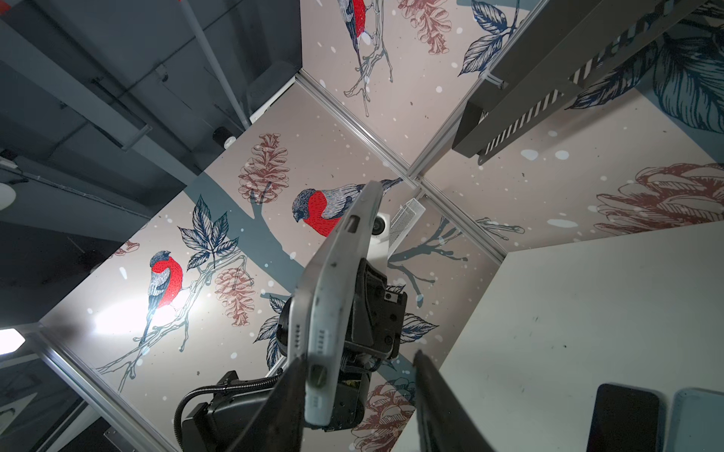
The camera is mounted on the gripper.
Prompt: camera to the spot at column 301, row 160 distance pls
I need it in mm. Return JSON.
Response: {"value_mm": 878}

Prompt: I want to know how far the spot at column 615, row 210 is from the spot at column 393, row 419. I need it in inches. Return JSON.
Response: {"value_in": 29.8}

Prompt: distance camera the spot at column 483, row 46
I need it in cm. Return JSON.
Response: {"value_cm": 47.9}

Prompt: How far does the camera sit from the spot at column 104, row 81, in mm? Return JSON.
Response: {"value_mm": 2155}

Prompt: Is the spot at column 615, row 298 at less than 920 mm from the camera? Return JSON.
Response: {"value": true}

